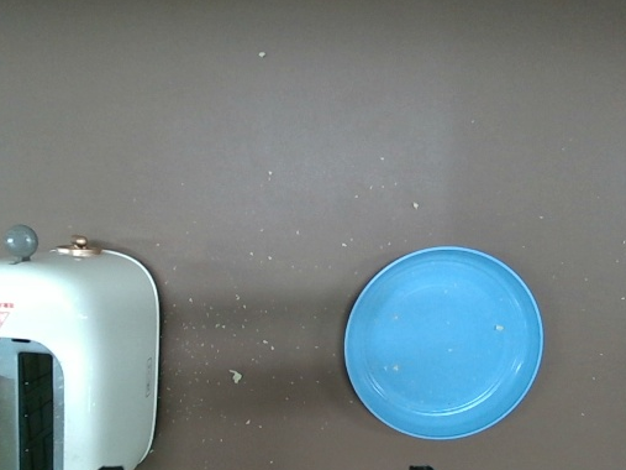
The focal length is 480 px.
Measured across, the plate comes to 19.9 centimetres.
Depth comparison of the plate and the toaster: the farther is the plate.
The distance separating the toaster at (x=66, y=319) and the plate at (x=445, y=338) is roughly 35.4 centimetres.
